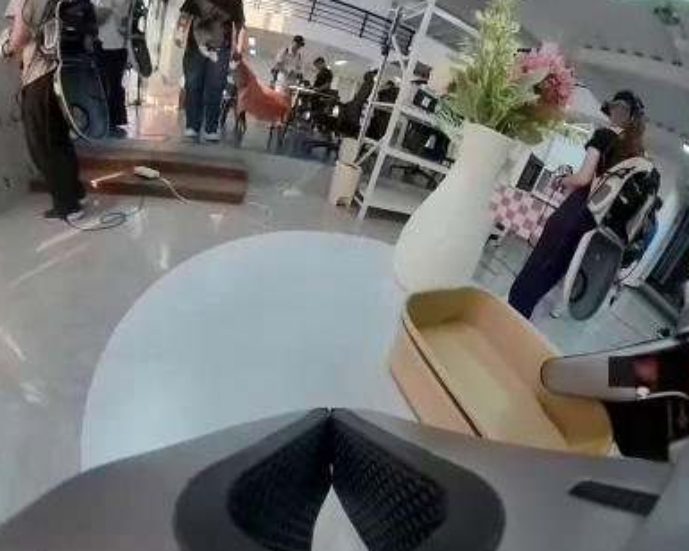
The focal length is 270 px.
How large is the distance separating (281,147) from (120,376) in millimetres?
3120

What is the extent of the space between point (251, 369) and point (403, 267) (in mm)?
205

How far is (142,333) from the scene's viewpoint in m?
0.170

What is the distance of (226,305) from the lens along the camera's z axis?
0.227m

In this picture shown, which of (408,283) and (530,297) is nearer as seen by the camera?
(408,283)

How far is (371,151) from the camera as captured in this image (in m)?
2.244

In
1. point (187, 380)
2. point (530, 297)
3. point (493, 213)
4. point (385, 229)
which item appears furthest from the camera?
point (385, 229)

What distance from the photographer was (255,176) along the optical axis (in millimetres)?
2429

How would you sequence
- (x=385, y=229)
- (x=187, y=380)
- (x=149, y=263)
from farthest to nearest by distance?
(x=385, y=229) → (x=149, y=263) → (x=187, y=380)

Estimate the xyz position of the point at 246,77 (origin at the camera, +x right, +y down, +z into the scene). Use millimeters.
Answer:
(-1006, -2100, 2367)

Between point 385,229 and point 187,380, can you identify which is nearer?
point 187,380

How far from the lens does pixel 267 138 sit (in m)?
3.099

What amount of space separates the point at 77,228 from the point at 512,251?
410.5 centimetres

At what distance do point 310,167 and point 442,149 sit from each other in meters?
1.603

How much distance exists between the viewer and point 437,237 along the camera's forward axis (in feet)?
0.918

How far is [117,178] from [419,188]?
10.171 ft

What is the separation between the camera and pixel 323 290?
286 mm

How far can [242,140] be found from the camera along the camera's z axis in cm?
273.0

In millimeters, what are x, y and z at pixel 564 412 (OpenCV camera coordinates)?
(168, 102, 160)

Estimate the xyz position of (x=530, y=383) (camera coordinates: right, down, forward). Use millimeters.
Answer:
(154, 88, 190)

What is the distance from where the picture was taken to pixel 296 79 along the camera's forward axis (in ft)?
12.290

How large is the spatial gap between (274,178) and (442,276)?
2.529 meters

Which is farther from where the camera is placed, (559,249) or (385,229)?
(385,229)
